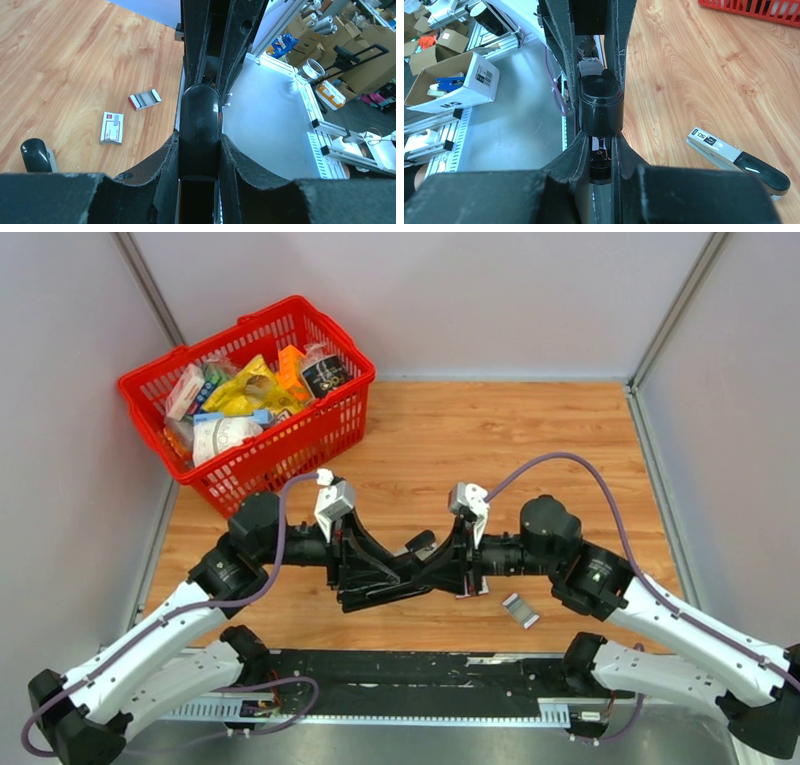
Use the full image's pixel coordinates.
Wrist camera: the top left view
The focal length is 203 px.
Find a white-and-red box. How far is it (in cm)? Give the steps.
Position in the image: (112, 127)
Endpoints: (102, 127), (122, 129)
Apparent size = sqrt((122 - 102)**2 + (129 - 127)**2) = 20 px
Real size ~ 3.9 cm
Depth = focal length * real size / apparent size = 203 * 3.9 / 20 = 39.6 cm
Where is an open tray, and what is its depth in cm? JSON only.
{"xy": [145, 98], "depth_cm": 48.3}
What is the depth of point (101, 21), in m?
0.56
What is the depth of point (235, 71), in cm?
19.9
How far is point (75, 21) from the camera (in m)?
0.53
